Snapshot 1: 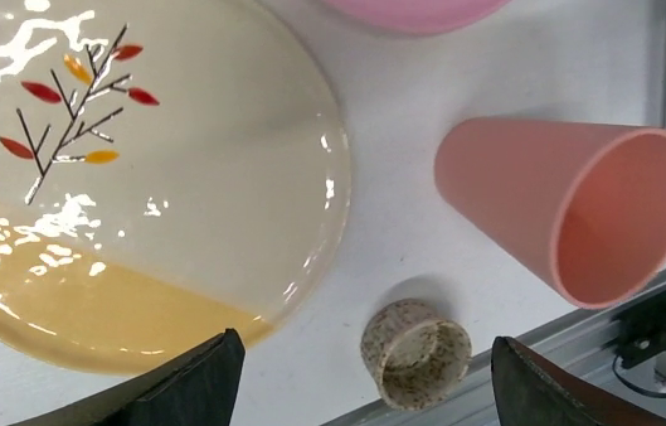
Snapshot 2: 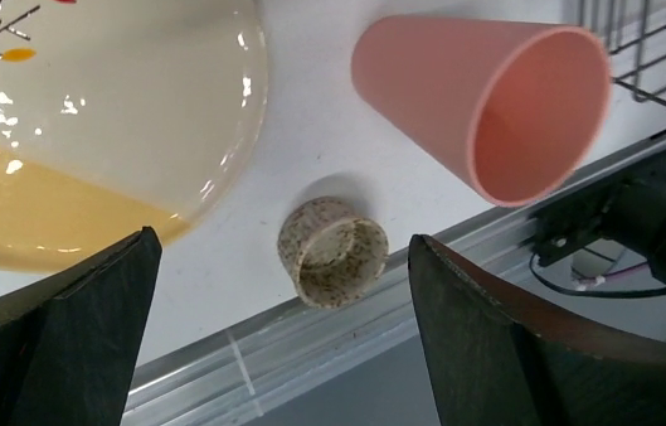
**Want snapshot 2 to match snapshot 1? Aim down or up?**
up

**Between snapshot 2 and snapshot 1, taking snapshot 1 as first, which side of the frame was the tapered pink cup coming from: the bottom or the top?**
the bottom

